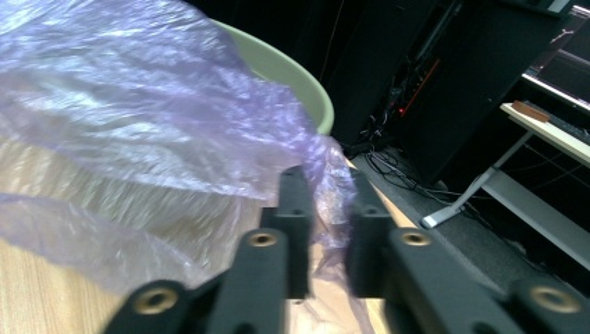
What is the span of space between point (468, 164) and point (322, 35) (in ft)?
3.731

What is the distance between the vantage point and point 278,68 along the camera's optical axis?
0.303 metres

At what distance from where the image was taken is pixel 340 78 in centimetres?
165.3

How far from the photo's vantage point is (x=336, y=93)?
170.8cm

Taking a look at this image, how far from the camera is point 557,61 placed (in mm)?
1413

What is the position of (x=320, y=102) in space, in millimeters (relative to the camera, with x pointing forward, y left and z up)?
(262, -23, 56)

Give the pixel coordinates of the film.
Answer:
[327,202]

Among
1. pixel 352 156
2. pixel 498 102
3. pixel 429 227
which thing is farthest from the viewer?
pixel 352 156

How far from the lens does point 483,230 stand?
6.112ft

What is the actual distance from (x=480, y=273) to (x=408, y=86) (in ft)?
3.852

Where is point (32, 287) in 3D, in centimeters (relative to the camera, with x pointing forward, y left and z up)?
(24.6, 21.4, -9.9)

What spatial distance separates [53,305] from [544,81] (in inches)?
76.08

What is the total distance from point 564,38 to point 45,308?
1.958m

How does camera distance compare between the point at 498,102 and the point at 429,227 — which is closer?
the point at 498,102

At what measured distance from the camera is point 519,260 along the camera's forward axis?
1.752 m

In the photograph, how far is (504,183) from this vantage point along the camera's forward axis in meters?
1.701

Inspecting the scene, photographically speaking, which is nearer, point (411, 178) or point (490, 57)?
point (490, 57)

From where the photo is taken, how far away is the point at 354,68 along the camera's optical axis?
5.258ft
